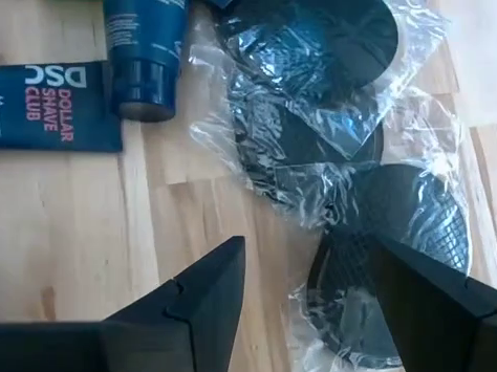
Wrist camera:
Work out where to send the fingers, relative to themselves, to reach the flat dark blue tube at column 28, row 106. Round it. left: 0.12 metres, up: 0.04 metres, forward: 0.05 metres
